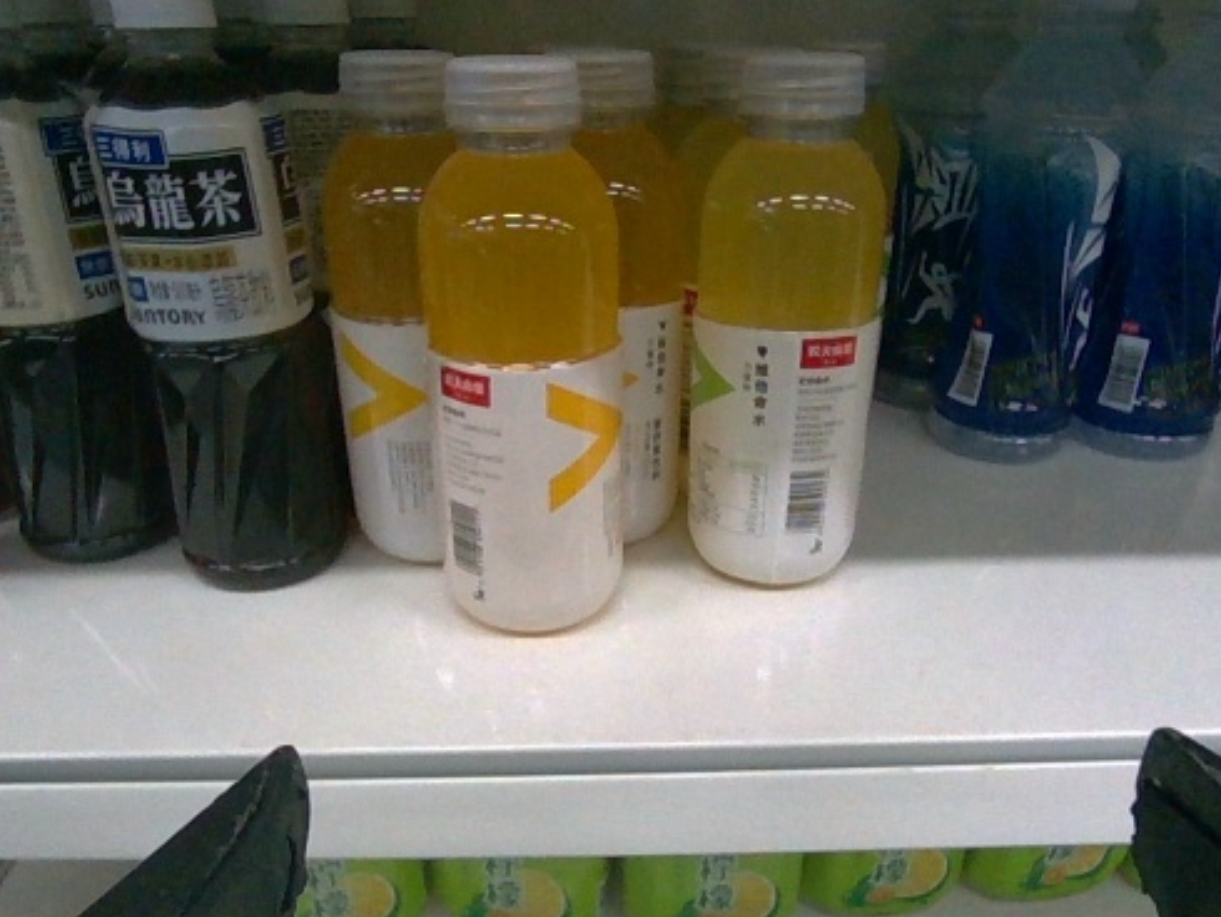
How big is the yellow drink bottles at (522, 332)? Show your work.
Actual size ≈ 18.3 cm
Endpoints: (509, 57), (537, 634)
Apparent size = √((537 - 509)² + (634 - 57)²) = 578 px
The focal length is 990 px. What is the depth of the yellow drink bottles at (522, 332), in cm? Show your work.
Distance from the camera = focal length · actual size / apparent size = 990 · 18.3 / 578 = 31.3 cm
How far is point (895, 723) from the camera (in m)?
0.316
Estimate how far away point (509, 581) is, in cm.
33.9
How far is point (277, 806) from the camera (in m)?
0.091
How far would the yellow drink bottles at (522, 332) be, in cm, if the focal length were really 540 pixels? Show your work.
Distance from the camera = focal length · actual size / apparent size = 540 · 18.3 / 578 = 17.1 cm
